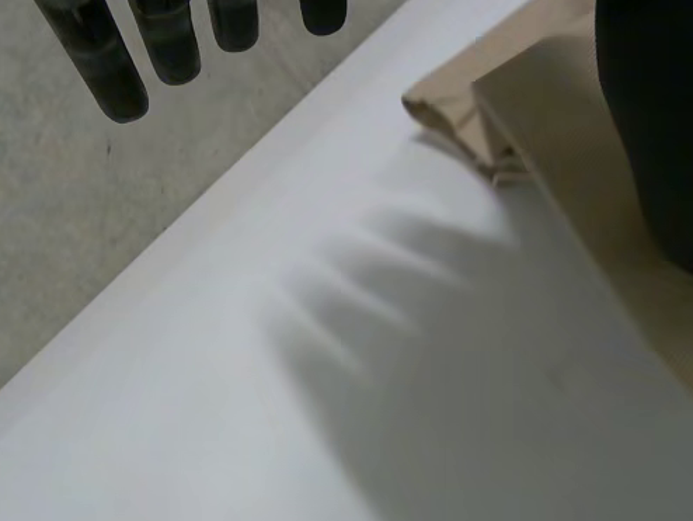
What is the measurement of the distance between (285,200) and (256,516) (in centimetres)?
24.6

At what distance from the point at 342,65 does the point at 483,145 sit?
40.3cm

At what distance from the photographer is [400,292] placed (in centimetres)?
22.1

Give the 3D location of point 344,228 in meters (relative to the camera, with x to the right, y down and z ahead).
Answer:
(-0.001, -0.017, 0.294)

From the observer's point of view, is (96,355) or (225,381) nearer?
(225,381)

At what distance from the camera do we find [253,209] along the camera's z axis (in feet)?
1.403

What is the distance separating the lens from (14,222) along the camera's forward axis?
544 mm

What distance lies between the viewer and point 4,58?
0.507 metres

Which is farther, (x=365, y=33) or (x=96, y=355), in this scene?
(x=365, y=33)

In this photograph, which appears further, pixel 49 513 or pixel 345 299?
pixel 49 513

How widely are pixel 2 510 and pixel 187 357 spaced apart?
154 millimetres

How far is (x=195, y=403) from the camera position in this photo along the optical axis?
26.1cm

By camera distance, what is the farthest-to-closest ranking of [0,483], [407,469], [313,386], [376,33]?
[376,33], [0,483], [313,386], [407,469]

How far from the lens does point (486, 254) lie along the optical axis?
0.207 metres

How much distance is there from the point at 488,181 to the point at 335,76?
1.301 feet

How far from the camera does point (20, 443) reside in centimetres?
39.9

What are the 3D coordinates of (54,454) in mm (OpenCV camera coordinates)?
(-179, 119, 338)

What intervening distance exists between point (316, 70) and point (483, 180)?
0.435 meters

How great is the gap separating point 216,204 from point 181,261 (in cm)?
8.9

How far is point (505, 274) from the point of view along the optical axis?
0.634ft

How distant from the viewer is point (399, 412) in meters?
0.177

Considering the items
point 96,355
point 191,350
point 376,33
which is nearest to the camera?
point 191,350

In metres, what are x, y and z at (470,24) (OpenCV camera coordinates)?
(0.092, -0.174, 0.401)
